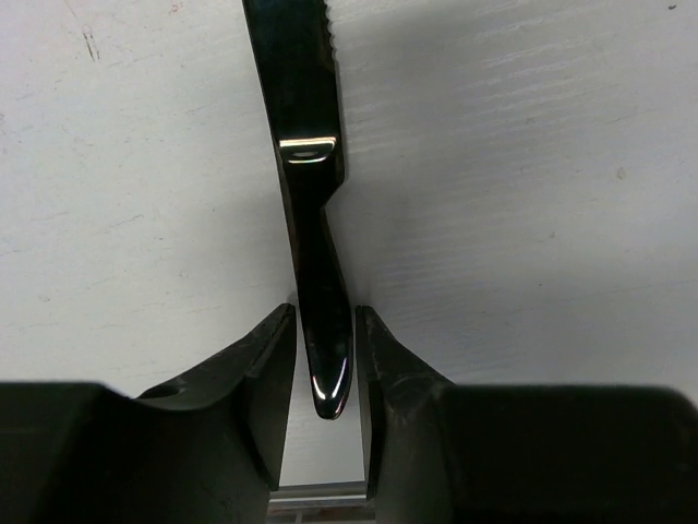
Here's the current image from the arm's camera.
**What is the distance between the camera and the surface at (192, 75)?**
11.1 cm

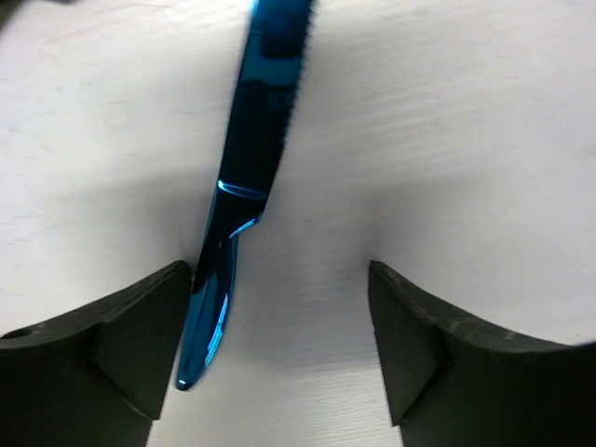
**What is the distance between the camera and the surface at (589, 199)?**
13.5 cm

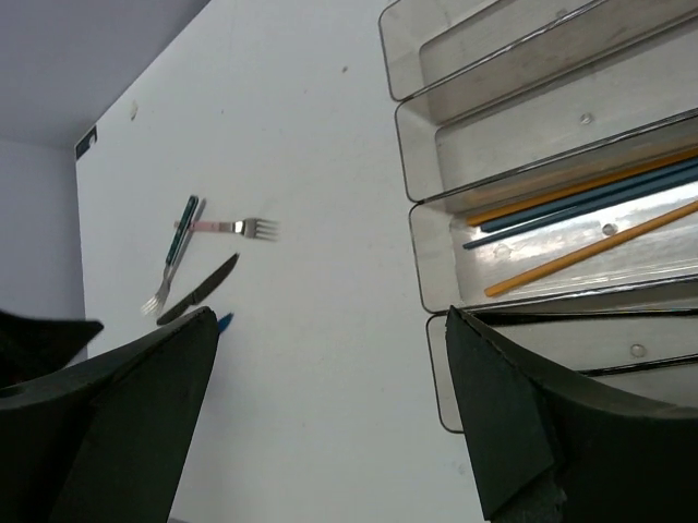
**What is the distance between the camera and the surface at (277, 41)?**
49.4 cm

